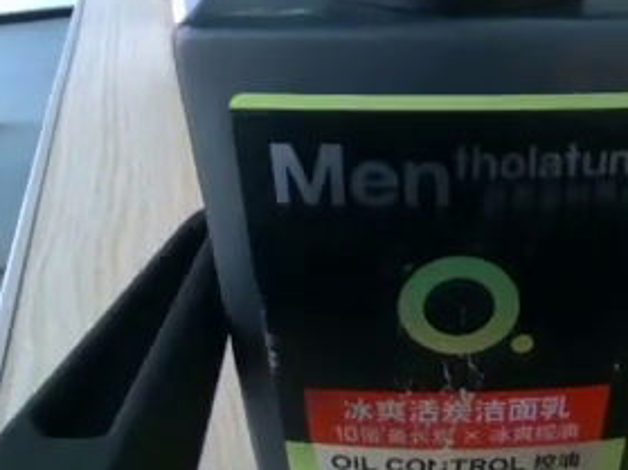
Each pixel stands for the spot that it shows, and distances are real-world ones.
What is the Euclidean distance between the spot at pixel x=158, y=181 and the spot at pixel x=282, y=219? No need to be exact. Approx. 20 cm.
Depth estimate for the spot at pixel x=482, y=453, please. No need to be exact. Approx. 11 cm.
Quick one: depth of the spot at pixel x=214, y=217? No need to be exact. Approx. 10 cm.
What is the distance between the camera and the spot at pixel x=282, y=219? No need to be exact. Approx. 9 cm.
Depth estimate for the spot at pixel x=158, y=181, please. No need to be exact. Approx. 29 cm.
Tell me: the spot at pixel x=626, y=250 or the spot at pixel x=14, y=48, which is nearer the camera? The spot at pixel x=626, y=250.
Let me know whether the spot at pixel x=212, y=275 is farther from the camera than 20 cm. No.
